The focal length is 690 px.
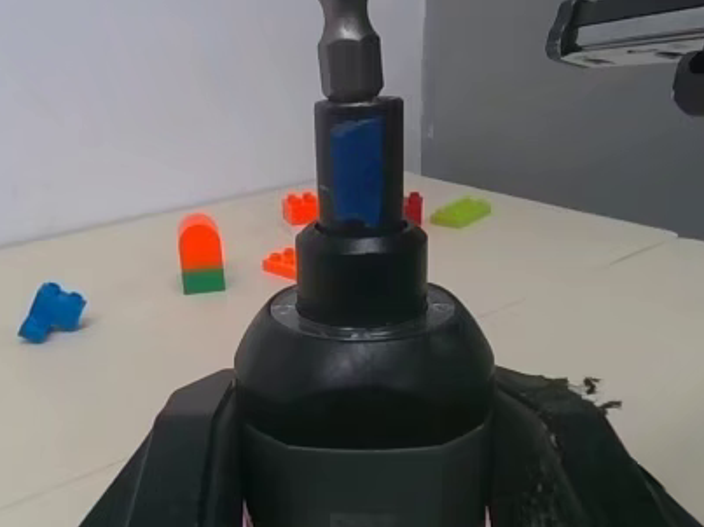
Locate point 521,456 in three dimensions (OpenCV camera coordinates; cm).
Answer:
(1.9, 2.2, 7.8)

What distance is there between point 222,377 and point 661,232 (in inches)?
23.85

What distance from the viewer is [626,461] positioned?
69 mm

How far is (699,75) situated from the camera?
10.5 cm

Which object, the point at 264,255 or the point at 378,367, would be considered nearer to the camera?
the point at 378,367

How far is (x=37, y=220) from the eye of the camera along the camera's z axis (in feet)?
2.116

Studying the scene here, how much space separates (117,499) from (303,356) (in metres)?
0.026

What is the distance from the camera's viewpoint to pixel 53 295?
447mm

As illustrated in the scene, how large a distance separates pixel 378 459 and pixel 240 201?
695 millimetres

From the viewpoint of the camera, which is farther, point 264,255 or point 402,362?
point 264,255

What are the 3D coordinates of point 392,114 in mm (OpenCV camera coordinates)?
(4, -17, 80)

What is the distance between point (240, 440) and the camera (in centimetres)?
8.5

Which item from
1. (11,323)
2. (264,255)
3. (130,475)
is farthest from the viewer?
(264,255)

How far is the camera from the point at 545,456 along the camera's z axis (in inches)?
2.82

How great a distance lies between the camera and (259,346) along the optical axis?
3.30 inches

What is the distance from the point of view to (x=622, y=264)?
0.558 metres

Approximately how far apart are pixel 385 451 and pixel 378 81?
42 millimetres

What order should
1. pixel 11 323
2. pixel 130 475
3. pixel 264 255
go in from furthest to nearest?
1. pixel 264 255
2. pixel 11 323
3. pixel 130 475

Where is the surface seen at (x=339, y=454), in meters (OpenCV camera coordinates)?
(-0.001, 0.022, 0.077)

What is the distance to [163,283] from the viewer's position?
1.745ft

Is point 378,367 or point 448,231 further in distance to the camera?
point 448,231
